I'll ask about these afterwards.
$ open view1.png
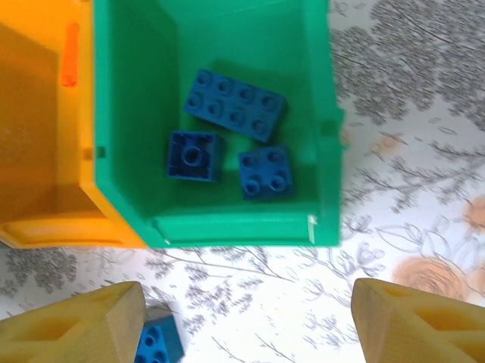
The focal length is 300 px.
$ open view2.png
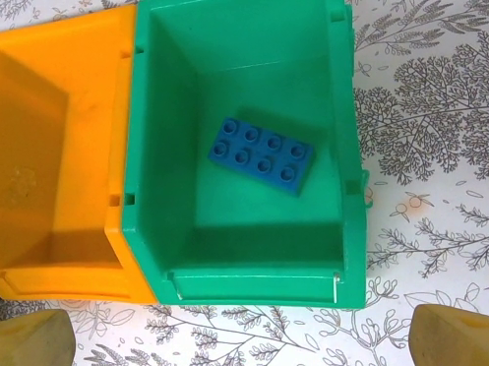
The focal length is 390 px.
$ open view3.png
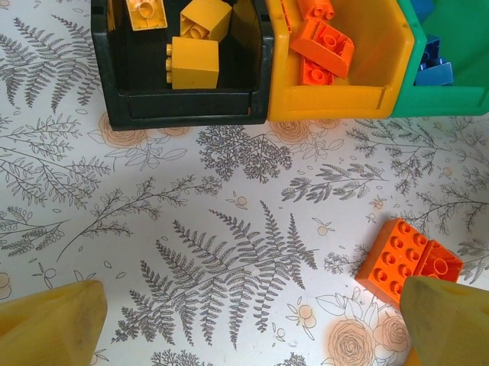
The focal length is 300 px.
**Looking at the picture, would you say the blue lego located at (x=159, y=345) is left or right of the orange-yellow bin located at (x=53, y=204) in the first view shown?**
right

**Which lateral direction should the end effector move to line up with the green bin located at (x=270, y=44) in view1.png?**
right

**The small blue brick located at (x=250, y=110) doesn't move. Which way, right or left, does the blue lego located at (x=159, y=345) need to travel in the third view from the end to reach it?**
right

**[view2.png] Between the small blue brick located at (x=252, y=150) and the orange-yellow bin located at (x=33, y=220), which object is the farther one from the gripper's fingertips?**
orange-yellow bin

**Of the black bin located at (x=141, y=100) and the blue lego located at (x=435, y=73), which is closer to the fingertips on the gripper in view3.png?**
black bin

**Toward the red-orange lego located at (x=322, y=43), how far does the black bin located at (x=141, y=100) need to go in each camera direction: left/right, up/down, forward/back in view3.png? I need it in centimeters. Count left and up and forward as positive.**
(-14.6, 7.2, 6.5)

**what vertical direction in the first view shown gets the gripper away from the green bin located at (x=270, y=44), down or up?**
down

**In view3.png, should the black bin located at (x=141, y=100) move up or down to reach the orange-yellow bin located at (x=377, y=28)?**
up

